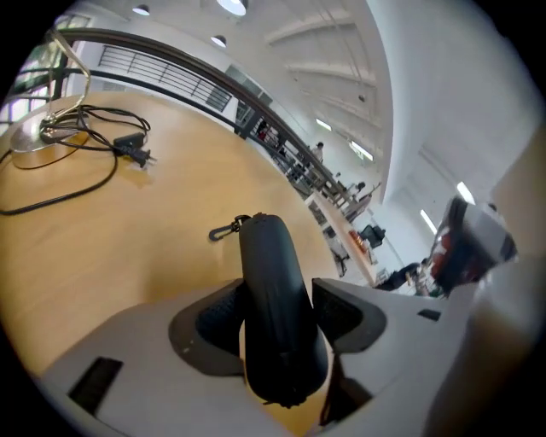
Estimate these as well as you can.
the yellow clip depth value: Yellow clip not found.
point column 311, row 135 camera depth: 536.4 cm.
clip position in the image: column 223, row 229
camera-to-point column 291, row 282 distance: 8.2 cm.
